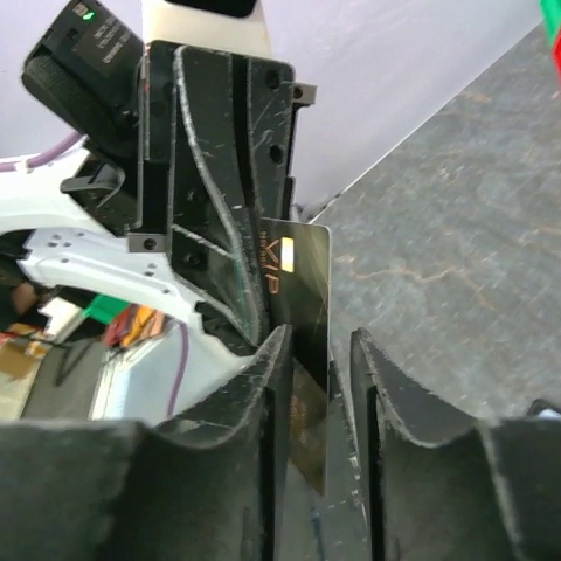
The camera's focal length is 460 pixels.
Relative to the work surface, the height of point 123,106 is 337 mm.
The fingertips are 267 mm off the work surface.
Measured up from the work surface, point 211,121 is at 318 mm.
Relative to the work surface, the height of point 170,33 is 346 mm.
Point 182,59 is 339 mm above the work surface.
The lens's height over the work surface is 361 mm.
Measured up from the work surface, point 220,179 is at 305 mm.
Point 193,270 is 282 mm above the work surface.
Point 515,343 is 0 mm above the work surface.
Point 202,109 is 323 mm above the work surface.
